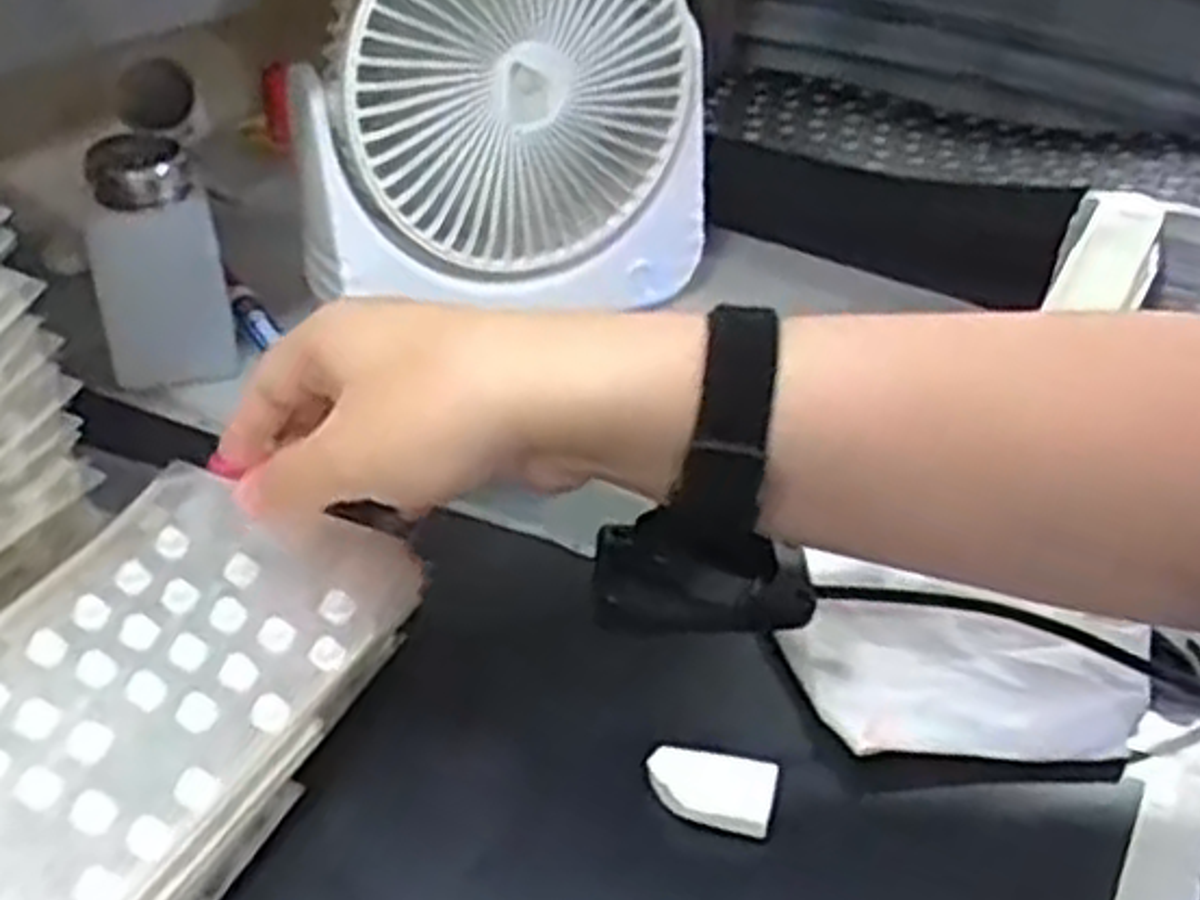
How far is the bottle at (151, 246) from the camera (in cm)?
57.4
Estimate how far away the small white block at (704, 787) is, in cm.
40.9
